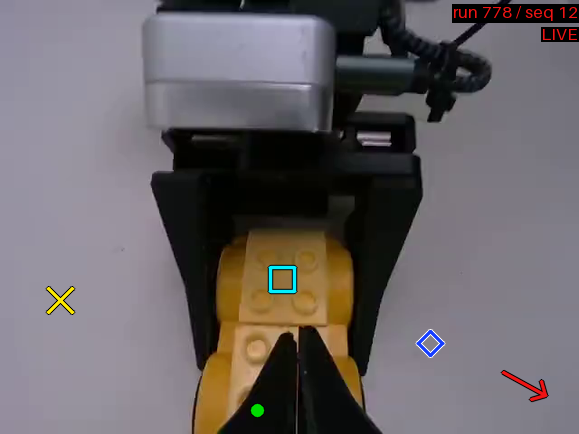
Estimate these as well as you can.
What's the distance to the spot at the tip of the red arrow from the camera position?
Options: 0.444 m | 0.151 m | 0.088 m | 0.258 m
0.151 m
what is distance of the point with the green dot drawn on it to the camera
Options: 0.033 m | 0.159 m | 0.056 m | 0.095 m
0.056 m
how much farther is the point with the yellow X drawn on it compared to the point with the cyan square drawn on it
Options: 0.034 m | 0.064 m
0.034 m
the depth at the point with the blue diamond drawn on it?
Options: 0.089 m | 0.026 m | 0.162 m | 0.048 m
0.162 m
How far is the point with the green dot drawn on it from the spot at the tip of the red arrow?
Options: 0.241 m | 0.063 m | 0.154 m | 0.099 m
0.154 m
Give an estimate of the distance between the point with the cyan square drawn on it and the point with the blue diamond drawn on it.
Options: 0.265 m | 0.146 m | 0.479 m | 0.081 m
0.081 m
